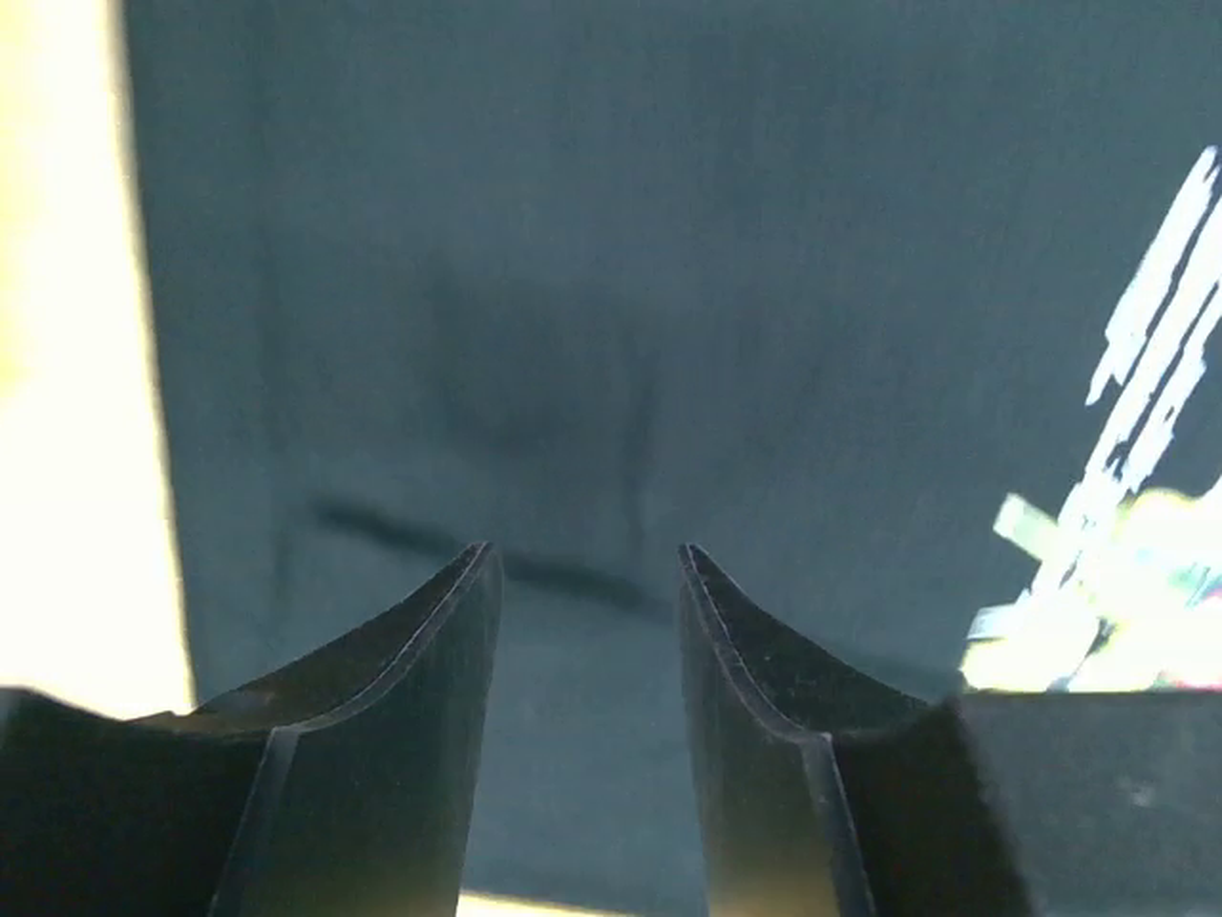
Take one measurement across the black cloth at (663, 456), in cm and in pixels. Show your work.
Real size ≈ 22.8 cm
Opposite edges: (172, 456), (1085, 456)
Apparent size = 1085 − 172 = 913 px
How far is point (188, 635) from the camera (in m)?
0.207
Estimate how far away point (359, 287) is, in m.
0.165
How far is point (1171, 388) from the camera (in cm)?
17.9
